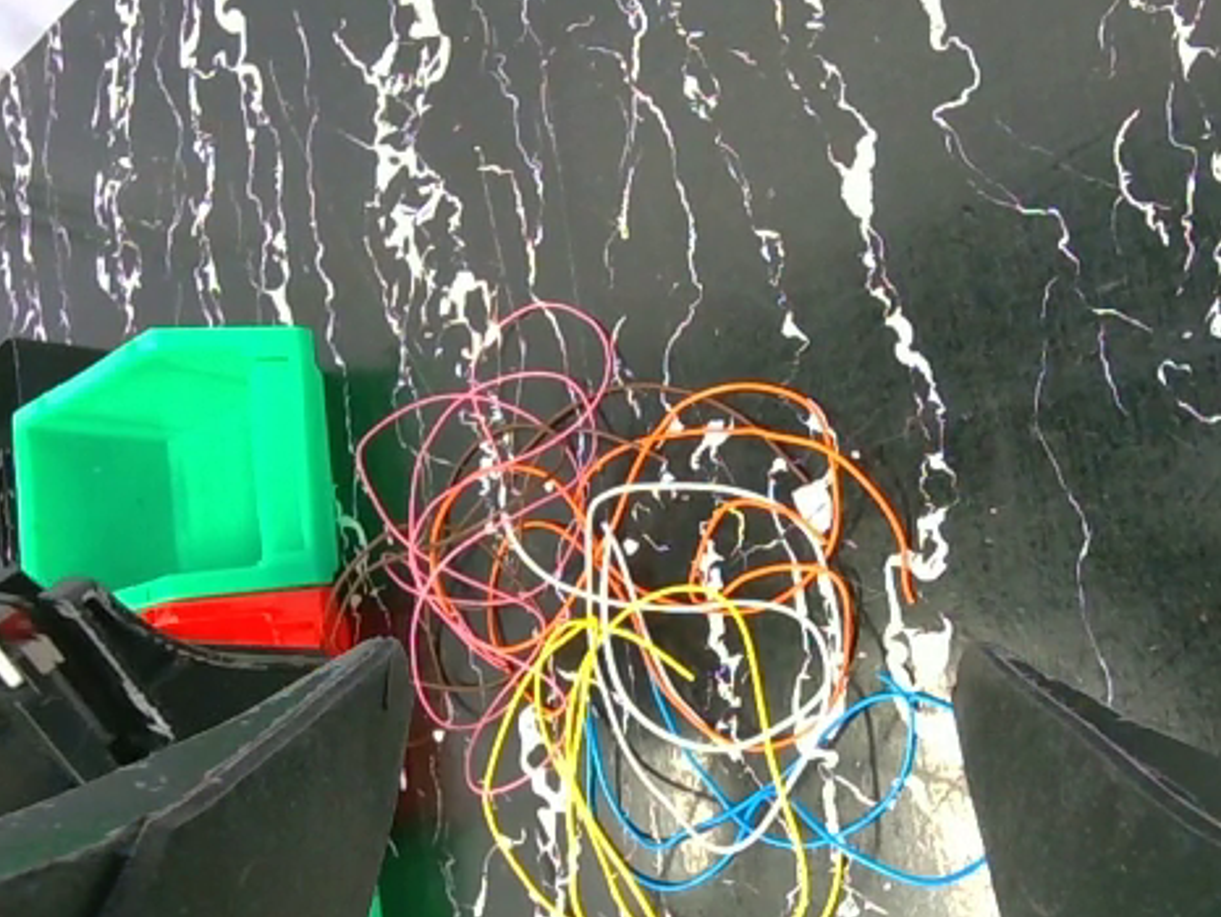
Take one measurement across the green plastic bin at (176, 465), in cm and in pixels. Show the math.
Real size ≈ 12.1 cm
Opposite edges: (160, 328), (184, 597)
Apparent size = √((184 − 160)² + (597 − 328)²) = 270 px
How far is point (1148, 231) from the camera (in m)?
0.29
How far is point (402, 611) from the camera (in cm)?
46.9
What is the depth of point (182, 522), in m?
0.57
